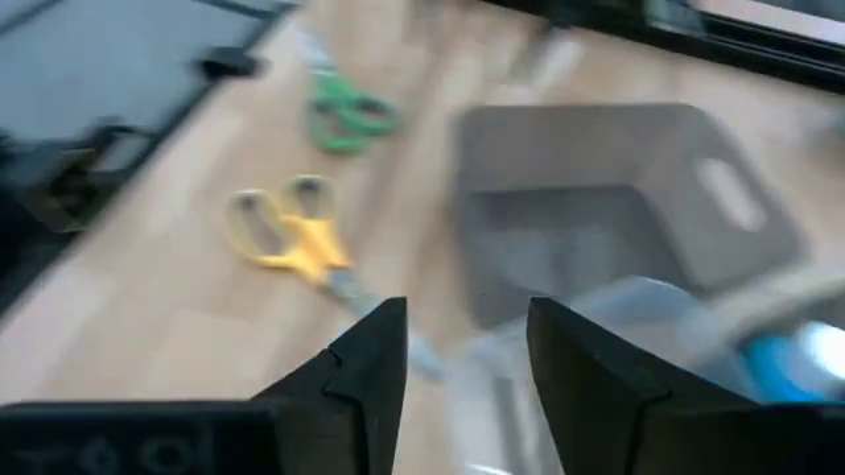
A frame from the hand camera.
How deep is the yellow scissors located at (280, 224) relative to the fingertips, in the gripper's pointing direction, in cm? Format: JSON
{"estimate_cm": 19.6}
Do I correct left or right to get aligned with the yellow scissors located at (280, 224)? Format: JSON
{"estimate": "left"}
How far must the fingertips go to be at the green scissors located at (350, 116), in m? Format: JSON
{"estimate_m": 0.294}
